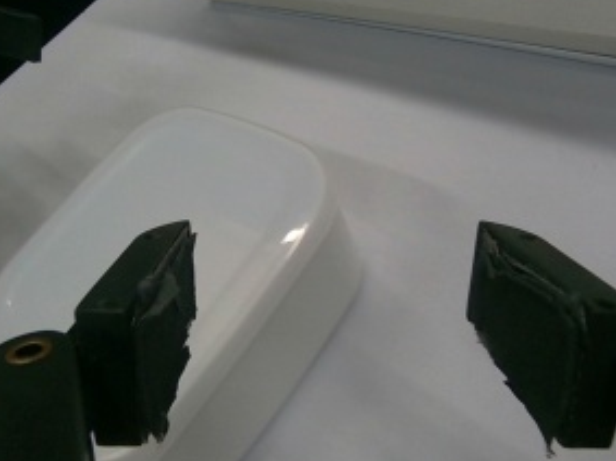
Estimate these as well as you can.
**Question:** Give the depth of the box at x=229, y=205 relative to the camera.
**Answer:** 6.3 inches

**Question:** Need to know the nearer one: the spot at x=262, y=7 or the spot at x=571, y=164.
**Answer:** The spot at x=571, y=164

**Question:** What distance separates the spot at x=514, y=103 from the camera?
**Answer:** 8.8 inches

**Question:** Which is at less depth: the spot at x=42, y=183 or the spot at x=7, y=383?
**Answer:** The spot at x=7, y=383

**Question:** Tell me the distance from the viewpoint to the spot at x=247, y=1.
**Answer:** 13.8 inches

